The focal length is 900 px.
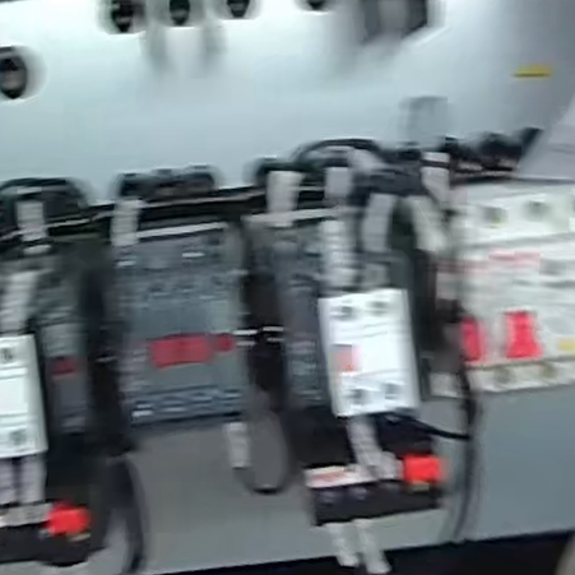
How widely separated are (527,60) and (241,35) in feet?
0.413

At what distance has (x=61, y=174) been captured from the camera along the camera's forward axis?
1.257ft

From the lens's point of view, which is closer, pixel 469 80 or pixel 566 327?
pixel 566 327

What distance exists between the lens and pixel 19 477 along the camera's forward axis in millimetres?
296

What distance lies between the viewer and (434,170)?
370 millimetres

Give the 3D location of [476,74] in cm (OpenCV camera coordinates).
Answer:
(8.3, -9.5, 40.4)

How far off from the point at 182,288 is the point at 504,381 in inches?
5.46

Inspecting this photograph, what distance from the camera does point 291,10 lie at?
1.269ft

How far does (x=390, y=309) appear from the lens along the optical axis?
0.290 meters

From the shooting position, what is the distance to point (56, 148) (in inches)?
15.11

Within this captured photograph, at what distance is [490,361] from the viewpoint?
34.2cm

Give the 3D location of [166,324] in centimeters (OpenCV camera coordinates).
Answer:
(-4.3, 1.3, 31.7)

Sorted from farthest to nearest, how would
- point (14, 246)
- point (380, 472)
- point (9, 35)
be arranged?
point (9, 35)
point (14, 246)
point (380, 472)

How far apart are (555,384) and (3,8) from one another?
0.281 metres

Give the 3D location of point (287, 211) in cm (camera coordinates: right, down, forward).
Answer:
(0.0, -3.0, 35.1)

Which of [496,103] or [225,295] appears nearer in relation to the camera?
[225,295]

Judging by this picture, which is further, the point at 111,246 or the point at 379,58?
the point at 379,58

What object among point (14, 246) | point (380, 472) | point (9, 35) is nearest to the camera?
point (380, 472)

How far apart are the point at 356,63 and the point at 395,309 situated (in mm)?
152

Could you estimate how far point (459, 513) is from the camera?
0.312 m

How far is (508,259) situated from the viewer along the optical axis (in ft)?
1.112

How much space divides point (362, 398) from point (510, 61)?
0.189 m

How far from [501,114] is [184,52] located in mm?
143
